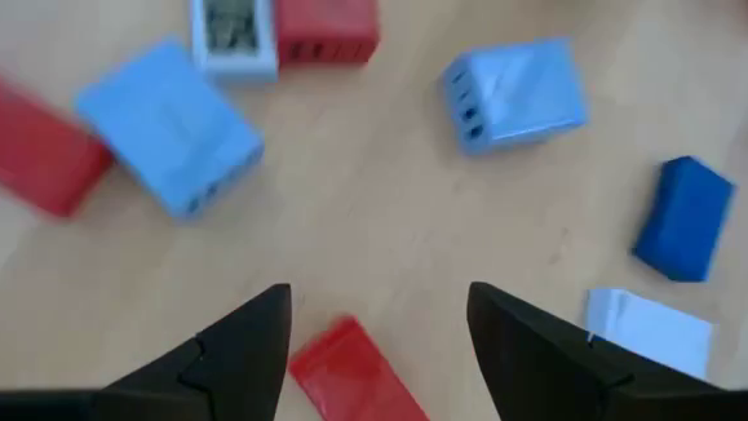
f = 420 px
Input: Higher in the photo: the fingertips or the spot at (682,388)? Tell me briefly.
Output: In the photo, the fingertips appear higher than the spot at (682,388).
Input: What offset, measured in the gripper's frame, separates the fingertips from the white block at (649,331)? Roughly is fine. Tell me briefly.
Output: Estimate: 14 centimetres right, 7 centimetres down and 8 centimetres forward.
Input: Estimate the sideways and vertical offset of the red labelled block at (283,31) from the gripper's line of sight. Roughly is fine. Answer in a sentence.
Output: It needs 4 centimetres left and 7 centimetres up.
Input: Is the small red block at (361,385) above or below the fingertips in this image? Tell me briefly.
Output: The small red block at (361,385) appears below the fingertips in the image.
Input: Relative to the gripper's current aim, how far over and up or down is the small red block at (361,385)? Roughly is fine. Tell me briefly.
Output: 0 centimetres left and 6 centimetres down.
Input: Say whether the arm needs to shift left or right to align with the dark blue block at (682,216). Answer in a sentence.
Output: I'd say right.
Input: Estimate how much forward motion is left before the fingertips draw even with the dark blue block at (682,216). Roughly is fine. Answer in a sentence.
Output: That'd be 11 centimetres.
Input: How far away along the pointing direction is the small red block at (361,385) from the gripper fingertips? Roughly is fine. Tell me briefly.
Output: 4 centimetres from the fingertips.
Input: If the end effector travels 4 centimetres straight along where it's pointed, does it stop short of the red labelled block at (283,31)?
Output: Yes.
